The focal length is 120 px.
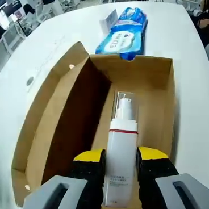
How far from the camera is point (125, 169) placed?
0.306 feet

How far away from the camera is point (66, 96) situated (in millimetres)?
191

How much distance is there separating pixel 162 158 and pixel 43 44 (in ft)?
2.248

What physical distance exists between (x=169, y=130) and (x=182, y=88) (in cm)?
14.4

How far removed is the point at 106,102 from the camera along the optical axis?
10.29 inches

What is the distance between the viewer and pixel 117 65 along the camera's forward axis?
214 mm

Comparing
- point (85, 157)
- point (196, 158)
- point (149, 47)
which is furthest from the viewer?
point (149, 47)

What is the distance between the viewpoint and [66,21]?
60.0 cm

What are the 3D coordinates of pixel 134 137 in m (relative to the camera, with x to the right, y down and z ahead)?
(0.027, 0.031, 0.104)

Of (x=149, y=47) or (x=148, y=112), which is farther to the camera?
(x=149, y=47)

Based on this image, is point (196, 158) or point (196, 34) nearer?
point (196, 158)

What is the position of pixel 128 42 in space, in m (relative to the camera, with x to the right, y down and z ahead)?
(0.060, -0.163, 0.283)

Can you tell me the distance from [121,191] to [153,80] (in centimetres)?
20.2

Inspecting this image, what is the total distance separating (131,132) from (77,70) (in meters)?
0.163

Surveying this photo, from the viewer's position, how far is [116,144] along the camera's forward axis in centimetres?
10.3

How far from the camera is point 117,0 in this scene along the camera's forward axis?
170.3cm

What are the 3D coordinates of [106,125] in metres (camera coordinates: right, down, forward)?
(0.003, 0.043, 0.238)

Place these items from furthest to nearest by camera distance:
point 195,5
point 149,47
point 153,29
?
point 195,5 > point 153,29 > point 149,47

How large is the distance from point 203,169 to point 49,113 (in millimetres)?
334

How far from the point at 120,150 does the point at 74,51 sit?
211mm

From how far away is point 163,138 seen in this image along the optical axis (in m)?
0.179

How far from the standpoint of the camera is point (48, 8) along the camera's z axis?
2209 mm

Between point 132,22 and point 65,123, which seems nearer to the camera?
point 65,123
